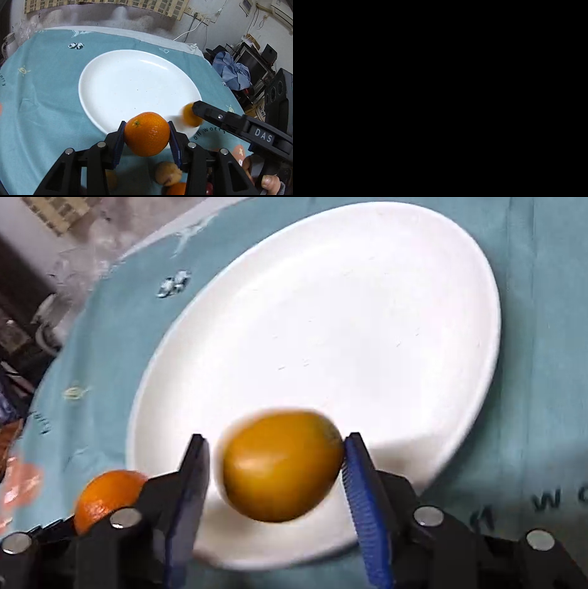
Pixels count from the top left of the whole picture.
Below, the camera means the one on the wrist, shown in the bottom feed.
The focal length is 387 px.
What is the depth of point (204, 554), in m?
0.16
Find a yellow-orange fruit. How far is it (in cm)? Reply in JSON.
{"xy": [281, 464], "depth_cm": 10.3}
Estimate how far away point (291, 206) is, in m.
0.40
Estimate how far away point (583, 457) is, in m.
0.12
